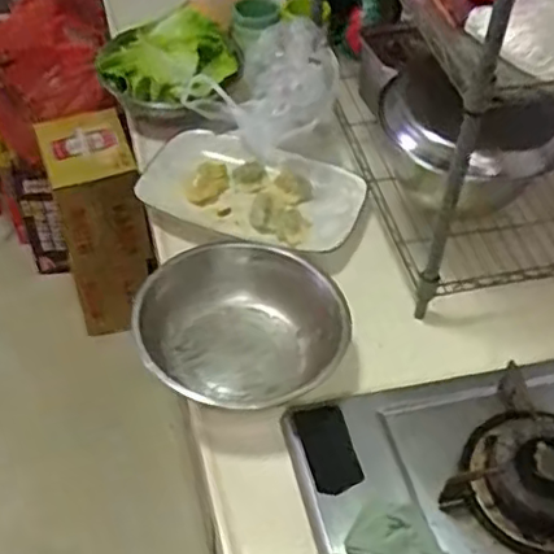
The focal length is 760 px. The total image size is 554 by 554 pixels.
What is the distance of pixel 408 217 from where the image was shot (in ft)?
3.189

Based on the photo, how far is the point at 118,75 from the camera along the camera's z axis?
3.835 feet

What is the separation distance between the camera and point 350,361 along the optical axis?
31.81 inches

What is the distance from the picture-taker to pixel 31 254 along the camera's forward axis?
205.8 centimetres

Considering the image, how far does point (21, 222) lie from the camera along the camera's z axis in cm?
204.2

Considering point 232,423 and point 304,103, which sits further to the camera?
point 304,103

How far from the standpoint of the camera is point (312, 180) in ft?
3.508

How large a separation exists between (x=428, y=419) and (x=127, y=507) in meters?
1.501

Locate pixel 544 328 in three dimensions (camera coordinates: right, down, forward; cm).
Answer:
(31.1, 6.1, 90.1)

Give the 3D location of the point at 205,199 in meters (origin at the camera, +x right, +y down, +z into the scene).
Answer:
(-0.097, -0.105, 1.042)

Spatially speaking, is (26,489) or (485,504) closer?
(485,504)

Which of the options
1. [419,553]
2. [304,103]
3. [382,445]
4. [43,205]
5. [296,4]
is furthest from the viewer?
[43,205]

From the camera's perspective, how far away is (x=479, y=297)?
3.000 feet

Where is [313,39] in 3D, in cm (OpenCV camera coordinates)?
(4.9, -32.3, 106.5)

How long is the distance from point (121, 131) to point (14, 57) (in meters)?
0.355

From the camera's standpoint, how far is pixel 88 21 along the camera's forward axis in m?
1.588

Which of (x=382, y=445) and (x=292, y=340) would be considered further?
(x=292, y=340)

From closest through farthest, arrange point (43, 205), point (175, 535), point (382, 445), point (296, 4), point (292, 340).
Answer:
point (382, 445)
point (292, 340)
point (296, 4)
point (43, 205)
point (175, 535)

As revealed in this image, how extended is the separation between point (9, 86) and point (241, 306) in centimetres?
109.9

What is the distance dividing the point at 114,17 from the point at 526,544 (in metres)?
1.210

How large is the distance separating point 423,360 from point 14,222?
1.456m

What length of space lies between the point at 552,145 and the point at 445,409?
0.316m

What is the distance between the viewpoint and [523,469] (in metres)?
0.727
